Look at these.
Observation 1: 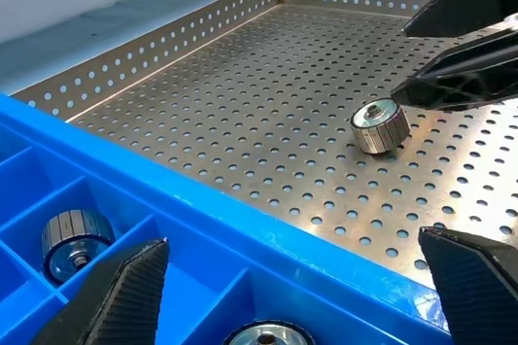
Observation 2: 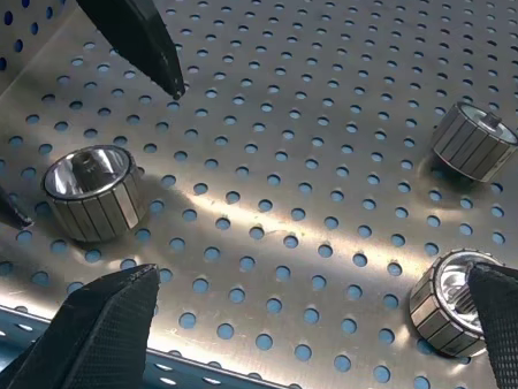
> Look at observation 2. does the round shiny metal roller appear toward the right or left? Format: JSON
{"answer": "left"}
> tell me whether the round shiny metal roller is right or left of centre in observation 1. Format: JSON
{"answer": "right"}
